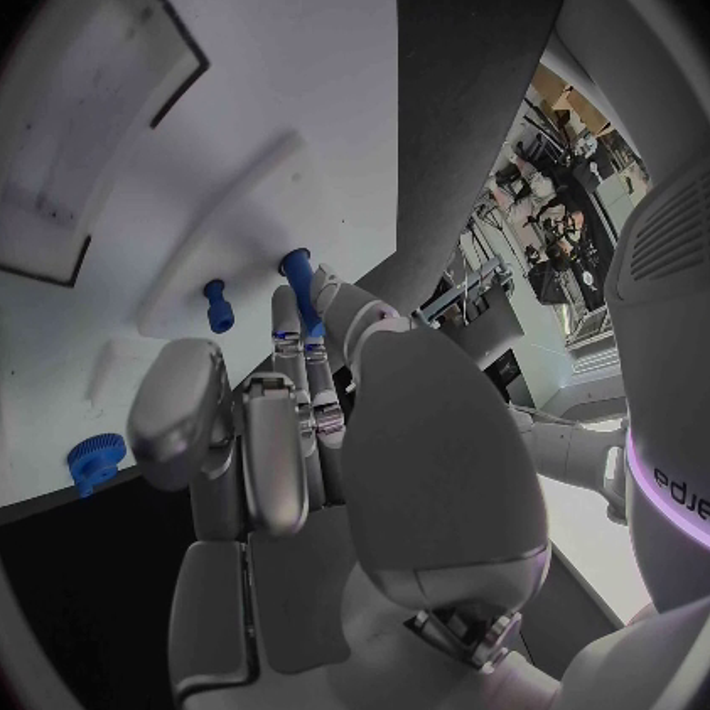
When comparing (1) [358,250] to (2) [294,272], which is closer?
(2) [294,272]

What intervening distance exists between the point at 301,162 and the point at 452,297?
129.1cm

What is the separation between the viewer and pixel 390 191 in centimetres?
14.6

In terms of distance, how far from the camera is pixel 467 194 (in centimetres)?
21.8

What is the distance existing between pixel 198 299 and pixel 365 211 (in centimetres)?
11.6

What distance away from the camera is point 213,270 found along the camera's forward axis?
0.325 feet

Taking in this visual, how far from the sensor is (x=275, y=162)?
8.1 centimetres

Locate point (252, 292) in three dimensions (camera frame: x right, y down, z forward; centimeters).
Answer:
(-6.5, -3.2, 13.5)

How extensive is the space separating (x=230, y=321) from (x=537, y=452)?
0.50 meters

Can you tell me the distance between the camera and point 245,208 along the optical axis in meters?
0.09

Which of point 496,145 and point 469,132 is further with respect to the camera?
point 496,145

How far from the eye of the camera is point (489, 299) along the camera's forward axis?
4.243 ft

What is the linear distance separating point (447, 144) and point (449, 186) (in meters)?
0.06

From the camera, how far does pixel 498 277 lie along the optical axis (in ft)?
4.50

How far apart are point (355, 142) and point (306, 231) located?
50mm

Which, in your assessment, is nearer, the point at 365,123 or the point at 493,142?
the point at 365,123

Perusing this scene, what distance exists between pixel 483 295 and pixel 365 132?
58.10 inches

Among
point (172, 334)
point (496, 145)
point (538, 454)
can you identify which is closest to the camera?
point (172, 334)

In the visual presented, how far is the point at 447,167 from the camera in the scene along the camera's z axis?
16.0 centimetres

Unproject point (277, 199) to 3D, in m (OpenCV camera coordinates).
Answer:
(-0.037, -0.059, 0.095)

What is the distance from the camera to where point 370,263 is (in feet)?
0.73

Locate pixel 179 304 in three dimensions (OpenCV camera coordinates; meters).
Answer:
(-0.091, -0.022, 0.098)

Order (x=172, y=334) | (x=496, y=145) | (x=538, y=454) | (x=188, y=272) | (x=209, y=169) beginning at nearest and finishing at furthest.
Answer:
1. (x=209, y=169)
2. (x=188, y=272)
3. (x=172, y=334)
4. (x=496, y=145)
5. (x=538, y=454)
